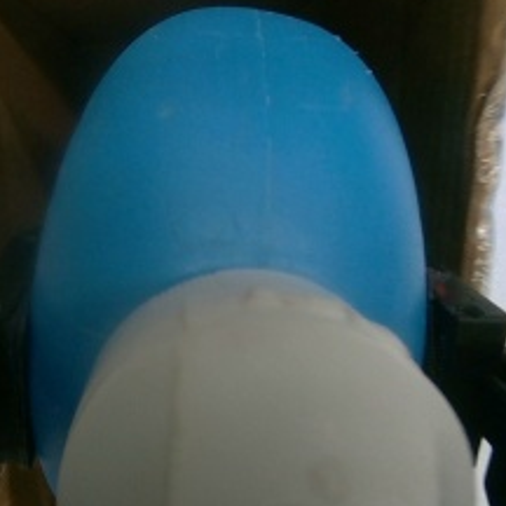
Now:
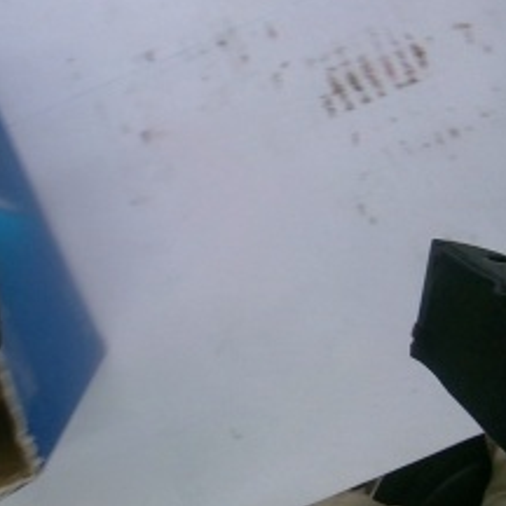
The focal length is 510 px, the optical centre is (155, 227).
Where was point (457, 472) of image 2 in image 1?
out of view
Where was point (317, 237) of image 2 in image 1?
out of view
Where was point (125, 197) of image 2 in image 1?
hidden
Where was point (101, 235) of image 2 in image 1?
hidden
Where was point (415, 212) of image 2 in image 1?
out of view
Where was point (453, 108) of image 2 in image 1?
out of view
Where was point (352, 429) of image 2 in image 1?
out of view
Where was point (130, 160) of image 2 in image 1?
hidden
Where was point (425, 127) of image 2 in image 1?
out of view
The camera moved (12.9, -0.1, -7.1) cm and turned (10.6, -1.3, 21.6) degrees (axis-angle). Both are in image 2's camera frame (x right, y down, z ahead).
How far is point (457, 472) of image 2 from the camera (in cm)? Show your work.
Match in image 1: out of view, so can't triangulate
Estimated depth ≈ 51.8 cm
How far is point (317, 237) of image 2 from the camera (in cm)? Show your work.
Match in image 1: out of view, so can't triangulate
Estimated depth ≈ 32.4 cm
